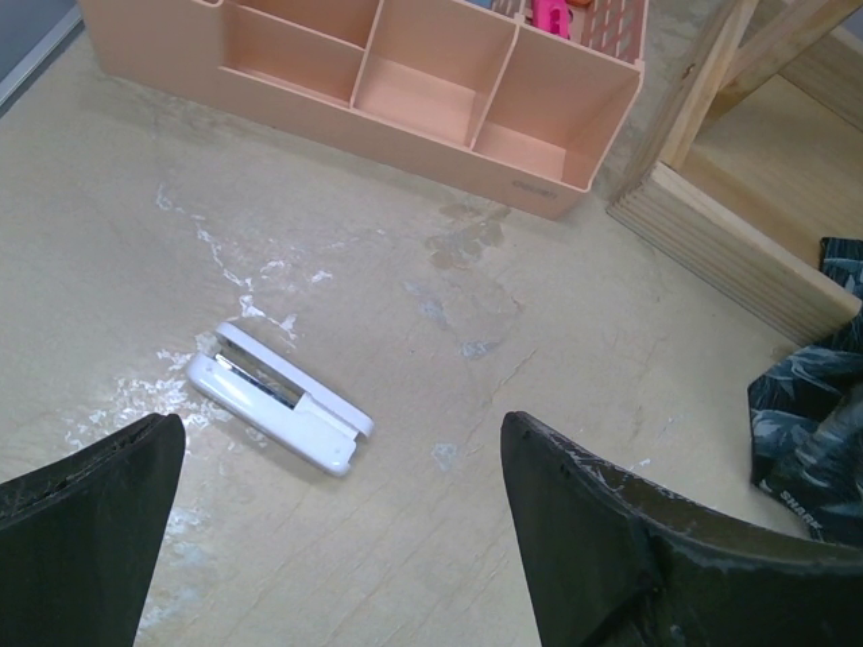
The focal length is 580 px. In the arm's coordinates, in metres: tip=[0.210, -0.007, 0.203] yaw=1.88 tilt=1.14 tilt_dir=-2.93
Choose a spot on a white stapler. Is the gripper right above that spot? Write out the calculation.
White stapler: at (240, 374)
Spot straight below the gripper: (285, 470)
Gap right in the picture ≈ -0.027 m
Gap up in the picture ≈ 0.049 m
Picture right, in the arm's axes = (cos(yaw), sin(yaw)) = (cos(1.88), sin(1.88)) = (-0.304, 0.953)
Picture up, in the arm's axes = (-sin(yaw), cos(yaw)) = (-0.953, -0.304)
Move = gap right * picture right + gap up * picture up = -0.027 * (-0.304, 0.953) + 0.049 * (-0.953, -0.304) = (-0.038, -0.041) m
Target = tip + move = (0.210, -0.007) + (-0.038, -0.041) = (0.172, -0.048) m
Distance to move = sqrt((-0.038)^2 + (-0.041)^2) = 0.056 m
Lined up (within 0.02 m)? 0.056 >= 0.02, so no
